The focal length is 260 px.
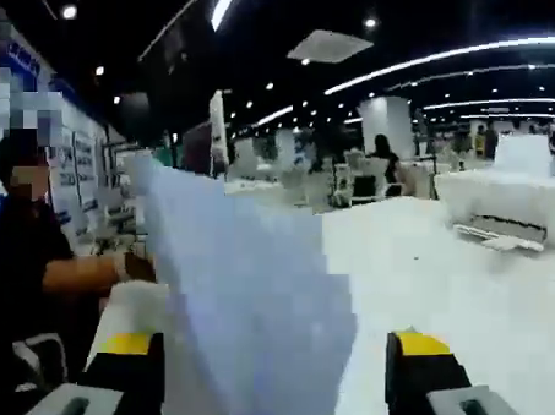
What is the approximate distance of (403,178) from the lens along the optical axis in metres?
3.17

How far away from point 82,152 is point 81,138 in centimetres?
21.7

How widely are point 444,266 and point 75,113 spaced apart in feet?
14.16

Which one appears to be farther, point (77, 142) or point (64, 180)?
point (77, 142)

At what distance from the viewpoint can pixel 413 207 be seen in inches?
35.38

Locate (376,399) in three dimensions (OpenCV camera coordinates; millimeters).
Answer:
(90, 171, 171)

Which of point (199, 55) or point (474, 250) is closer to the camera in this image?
point (474, 250)

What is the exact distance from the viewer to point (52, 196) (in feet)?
6.40

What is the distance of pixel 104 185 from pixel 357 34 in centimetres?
490.1

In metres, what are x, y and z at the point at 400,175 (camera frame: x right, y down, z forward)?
(1.635, -0.438, 3.164)

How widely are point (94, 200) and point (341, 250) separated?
4.27m

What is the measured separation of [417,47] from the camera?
10.201ft

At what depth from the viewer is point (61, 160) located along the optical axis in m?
2.28

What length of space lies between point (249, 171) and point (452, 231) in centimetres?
387.6

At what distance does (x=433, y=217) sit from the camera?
2.404ft

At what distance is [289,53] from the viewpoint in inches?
124.85

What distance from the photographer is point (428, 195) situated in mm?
3313

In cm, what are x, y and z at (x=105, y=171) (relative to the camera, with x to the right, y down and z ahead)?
(-342.5, -75.0, 431.9)

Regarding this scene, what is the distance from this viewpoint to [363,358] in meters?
0.23

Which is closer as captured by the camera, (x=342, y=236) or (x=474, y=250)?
(x=474, y=250)

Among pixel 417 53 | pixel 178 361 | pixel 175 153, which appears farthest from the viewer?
pixel 417 53

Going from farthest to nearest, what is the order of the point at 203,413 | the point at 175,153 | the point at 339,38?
the point at 339,38 → the point at 175,153 → the point at 203,413

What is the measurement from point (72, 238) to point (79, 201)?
878mm
